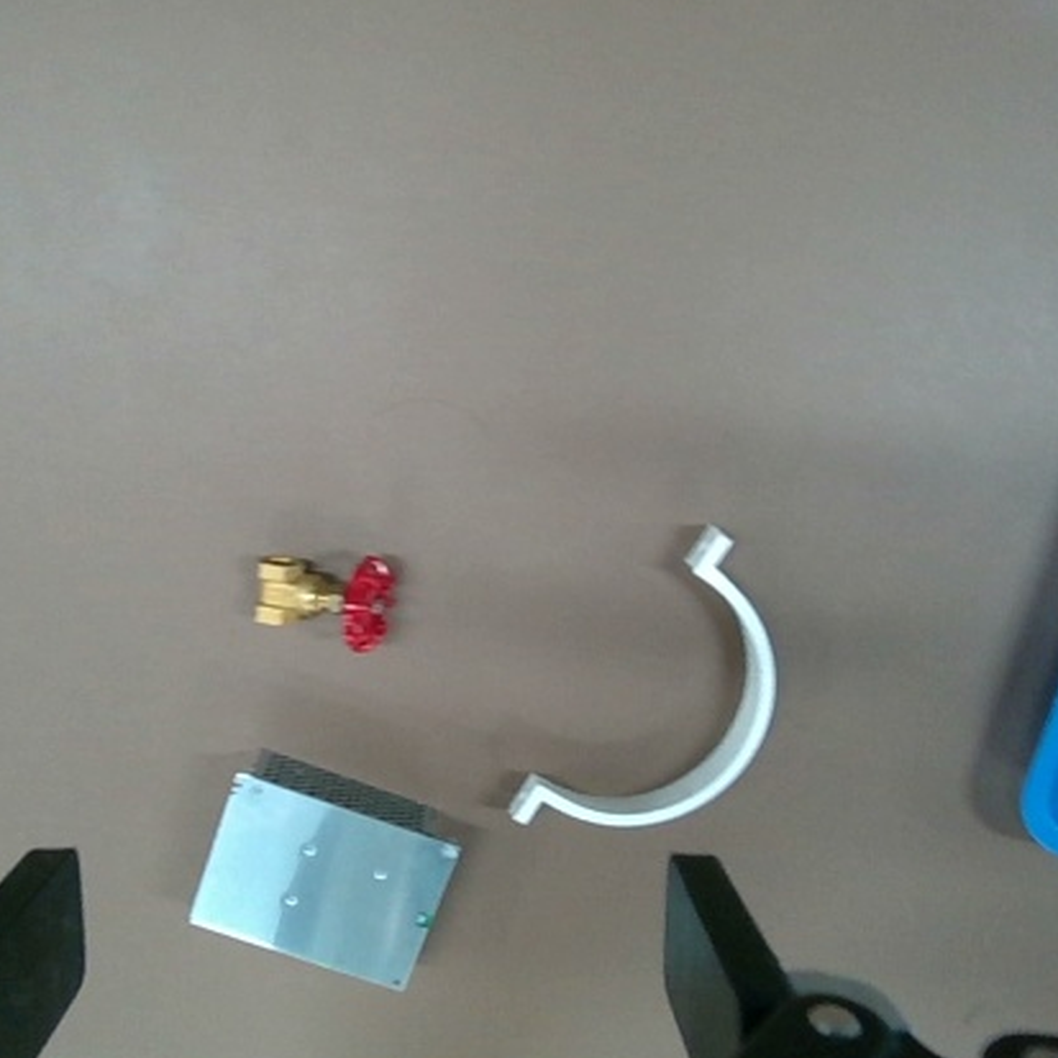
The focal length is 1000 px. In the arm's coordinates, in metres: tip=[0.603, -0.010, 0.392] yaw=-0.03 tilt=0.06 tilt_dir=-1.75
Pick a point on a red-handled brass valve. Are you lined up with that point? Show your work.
Red-handled brass valve: at (329, 598)
Spot straight below the gripper: (424, 538)
Gap right in the image ≈ -0.051 m
Gap up in the image ≈ -0.029 m
Image right, in the arm's axes = (cos(yaw), sin(yaw)) = (cos(-0.03), sin(-0.03)) = (1.000, -0.030)
Image up, in the arm's axes = (-sin(yaw), cos(yaw)) = (0.030, 1.000)
Move = gap right * image right + gap up * image up = -0.051 * (1.000, -0.030) + (-0.029) * (0.030, 1.000) = (-0.052, -0.027) m
Target = tip + move = (0.603, -0.010) + (-0.052, -0.027) = (0.551, -0.037) m
Length of the move = sqrt((-0.052)^2 + (-0.027)^2) = 0.059 m
Lined up (within 0.02 m)? 0.059 >= 0.02, so no
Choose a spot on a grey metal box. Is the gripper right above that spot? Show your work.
Grey metal box: at (324, 874)
Spot straight below the gripper: (424, 538)
Gap right in the image ≈ -0.058 m
Gap up in the image ≈ -0.185 m
Image right, in the arm's axes = (cos(yaw), sin(yaw)) = (cos(-0.03), sin(-0.03)) = (1.000, -0.030)
Image up, in the arm's axes = (-sin(yaw), cos(yaw)) = (0.030, 1.000)
Move = gap right * image right + gap up * image up = -0.058 * (1.000, -0.030) + (-0.185) * (0.030, 1.000) = (-0.064, -0.183) m
Target = tip + move = (0.603, -0.010) + (-0.064, -0.183) = (0.539, -0.193) m
Length of the move = sqrt((-0.064)^2 + (-0.183)^2) = 0.194 m
Lined up (within 0.02 m)? 0.194 >= 0.02, so no
